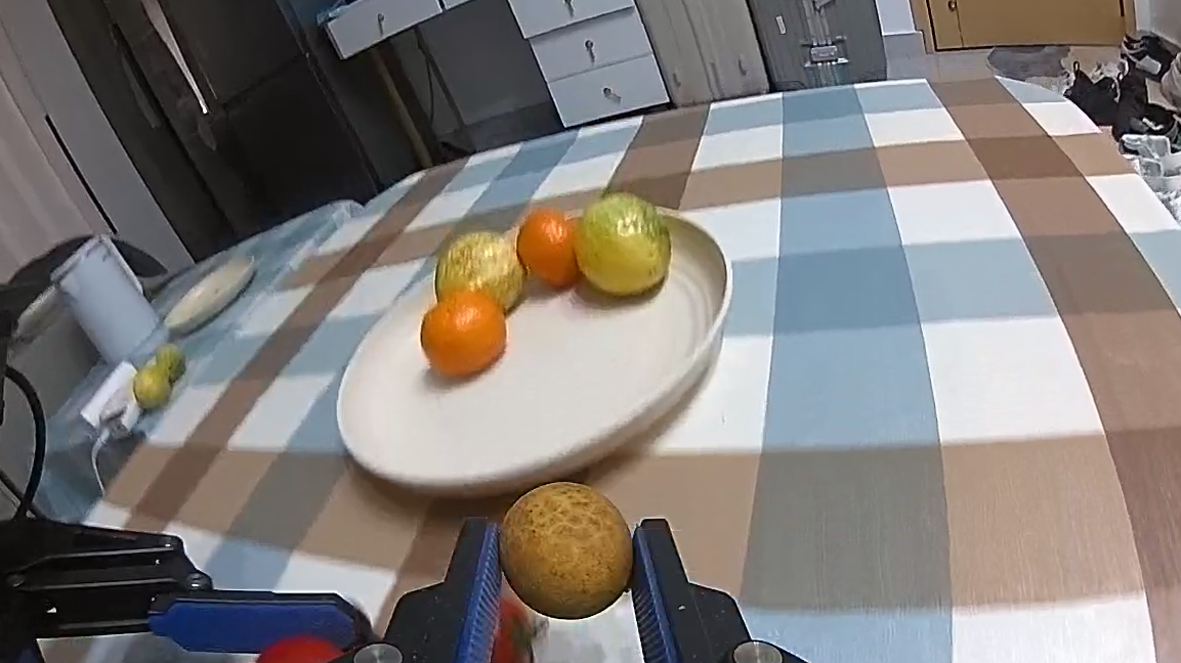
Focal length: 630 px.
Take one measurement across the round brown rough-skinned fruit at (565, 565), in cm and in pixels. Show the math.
Actual size: about 2.8 cm
Edge pixels: (565, 482), (565, 619)
Size in pixels = 619 - 482 = 137 px
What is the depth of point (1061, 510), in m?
0.158
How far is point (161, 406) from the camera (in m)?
0.756
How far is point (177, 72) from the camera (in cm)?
233.5
